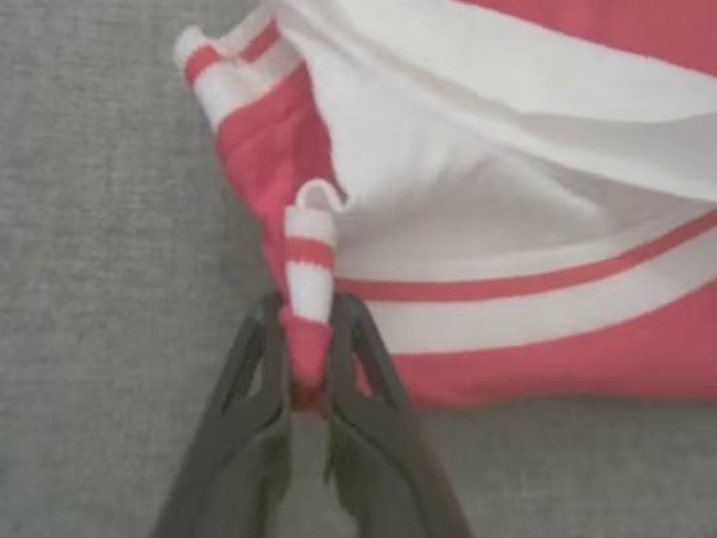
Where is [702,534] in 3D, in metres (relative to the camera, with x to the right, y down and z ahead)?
(0.075, 0.058, 0.147)

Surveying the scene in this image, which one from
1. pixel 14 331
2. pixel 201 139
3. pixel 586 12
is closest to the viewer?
pixel 14 331

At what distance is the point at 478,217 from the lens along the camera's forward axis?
124mm

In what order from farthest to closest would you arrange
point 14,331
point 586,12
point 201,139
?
point 586,12 → point 201,139 → point 14,331

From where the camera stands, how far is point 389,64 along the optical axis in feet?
0.415

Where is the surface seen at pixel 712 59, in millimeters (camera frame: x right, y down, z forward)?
(101, -60, 193)

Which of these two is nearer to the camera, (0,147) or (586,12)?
(0,147)

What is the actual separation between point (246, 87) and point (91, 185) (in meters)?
0.036

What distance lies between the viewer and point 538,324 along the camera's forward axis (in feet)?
0.425

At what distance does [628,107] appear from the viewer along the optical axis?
0.131 m

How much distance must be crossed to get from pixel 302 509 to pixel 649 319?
81mm

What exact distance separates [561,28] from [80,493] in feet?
0.521

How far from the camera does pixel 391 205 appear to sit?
11.0 cm

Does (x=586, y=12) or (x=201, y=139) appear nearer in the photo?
(x=201, y=139)

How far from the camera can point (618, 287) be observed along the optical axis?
0.450 feet

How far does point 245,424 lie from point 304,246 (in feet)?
0.104

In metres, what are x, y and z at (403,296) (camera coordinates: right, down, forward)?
(0.008, 0.005, 0.120)

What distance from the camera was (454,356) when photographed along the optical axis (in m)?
0.122

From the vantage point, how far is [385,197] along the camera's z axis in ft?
0.357

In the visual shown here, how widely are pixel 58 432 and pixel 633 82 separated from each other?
0.129m

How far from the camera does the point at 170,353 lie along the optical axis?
118 millimetres

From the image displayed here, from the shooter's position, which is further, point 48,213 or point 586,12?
point 586,12
